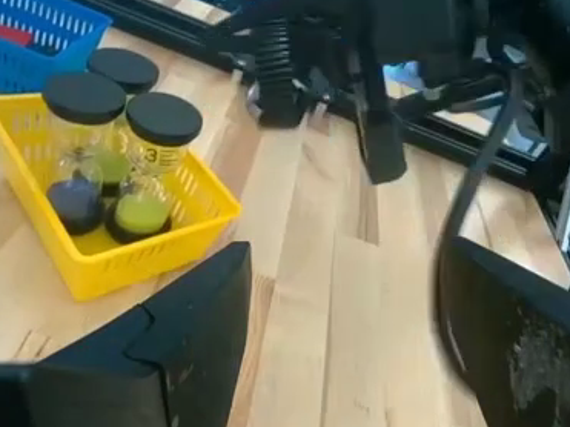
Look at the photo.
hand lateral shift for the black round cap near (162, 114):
left 100 mm
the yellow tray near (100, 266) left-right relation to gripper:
left
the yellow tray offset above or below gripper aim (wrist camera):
down 87 mm
